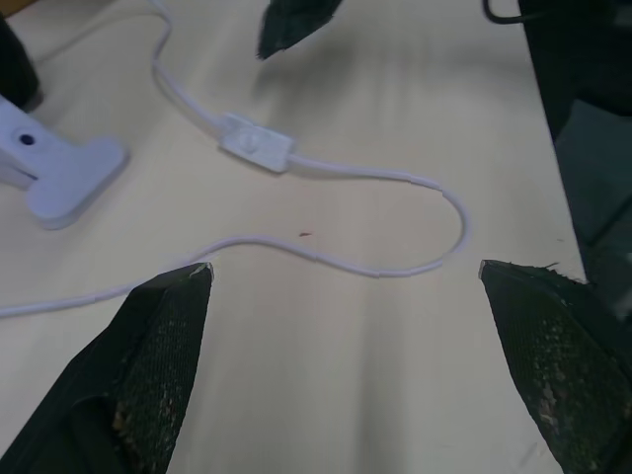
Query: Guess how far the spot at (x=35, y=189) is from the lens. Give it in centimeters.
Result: 22.6 cm.
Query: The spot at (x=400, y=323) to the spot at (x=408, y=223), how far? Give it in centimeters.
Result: 6.7 cm.
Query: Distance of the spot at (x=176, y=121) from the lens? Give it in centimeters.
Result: 29.2 cm.
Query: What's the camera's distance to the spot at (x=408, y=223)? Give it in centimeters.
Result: 24.1 cm.
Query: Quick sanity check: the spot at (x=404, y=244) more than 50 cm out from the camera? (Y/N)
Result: N.
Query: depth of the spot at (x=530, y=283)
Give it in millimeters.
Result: 80 mm.
